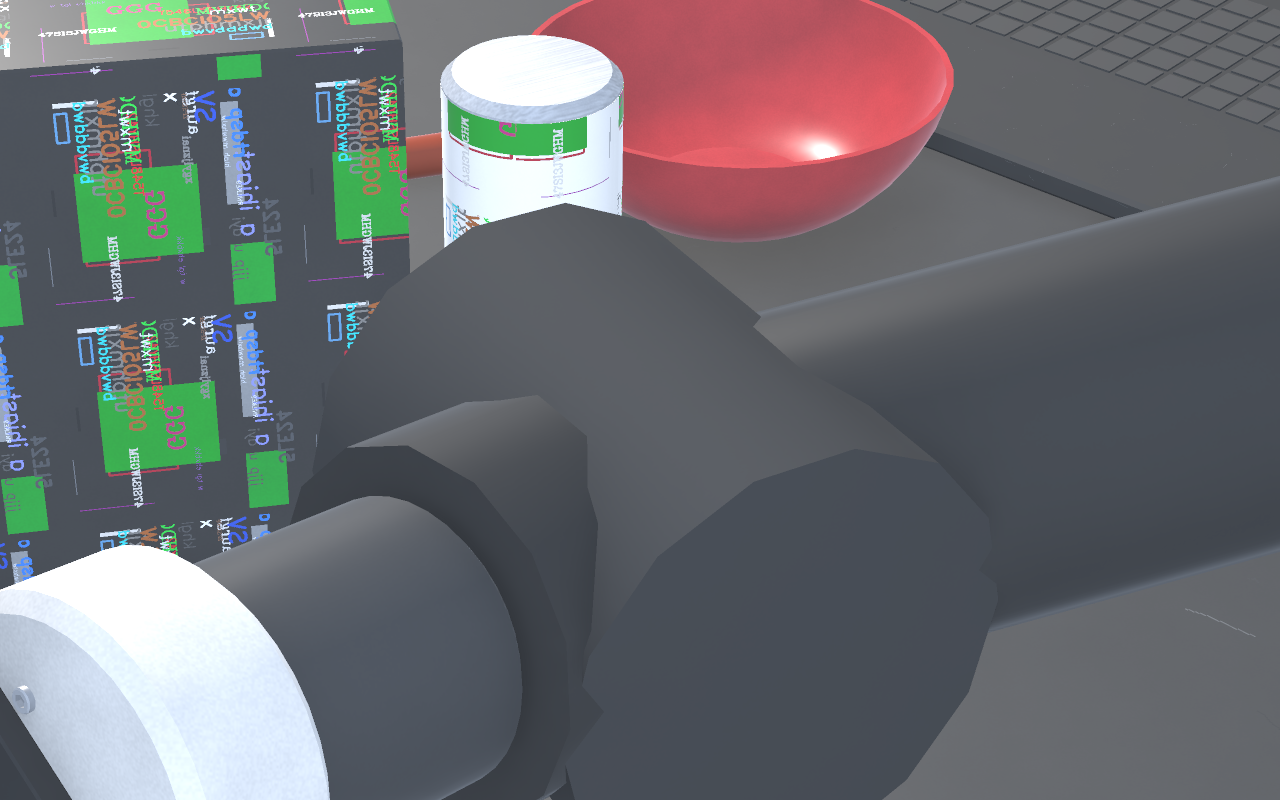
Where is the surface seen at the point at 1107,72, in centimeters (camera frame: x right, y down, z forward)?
(21.2, -14.9, 124.1)

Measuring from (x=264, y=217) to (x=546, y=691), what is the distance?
0.335 metres

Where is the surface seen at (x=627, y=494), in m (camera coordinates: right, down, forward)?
(-0.002, 0.018, 0.533)

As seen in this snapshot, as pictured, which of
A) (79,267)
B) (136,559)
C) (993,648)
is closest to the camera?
(136,559)

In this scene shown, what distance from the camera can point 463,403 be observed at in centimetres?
57.0

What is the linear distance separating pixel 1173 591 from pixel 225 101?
0.363 meters

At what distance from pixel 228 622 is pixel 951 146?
29.88 inches

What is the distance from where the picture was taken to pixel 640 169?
1.067m

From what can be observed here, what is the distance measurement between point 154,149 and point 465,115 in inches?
7.14

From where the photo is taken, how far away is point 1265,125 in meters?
1.197

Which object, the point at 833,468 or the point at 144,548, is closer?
the point at 144,548

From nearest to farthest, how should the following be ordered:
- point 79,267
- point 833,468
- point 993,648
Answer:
point 833,468 < point 79,267 < point 993,648

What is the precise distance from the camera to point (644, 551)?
1.713 feet

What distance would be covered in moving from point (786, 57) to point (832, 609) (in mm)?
678

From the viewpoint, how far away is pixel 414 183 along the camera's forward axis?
1.166 m

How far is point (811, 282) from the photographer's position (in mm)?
1102

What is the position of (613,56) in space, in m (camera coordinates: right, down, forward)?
(-0.012, -0.150, 1.190)

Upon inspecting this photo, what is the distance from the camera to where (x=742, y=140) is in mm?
1194

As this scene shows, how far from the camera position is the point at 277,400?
864 mm

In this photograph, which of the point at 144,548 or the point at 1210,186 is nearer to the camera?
the point at 144,548

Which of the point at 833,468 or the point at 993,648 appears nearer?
the point at 833,468

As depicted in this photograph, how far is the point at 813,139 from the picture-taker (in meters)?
1.188

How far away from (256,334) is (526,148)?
0.510 ft
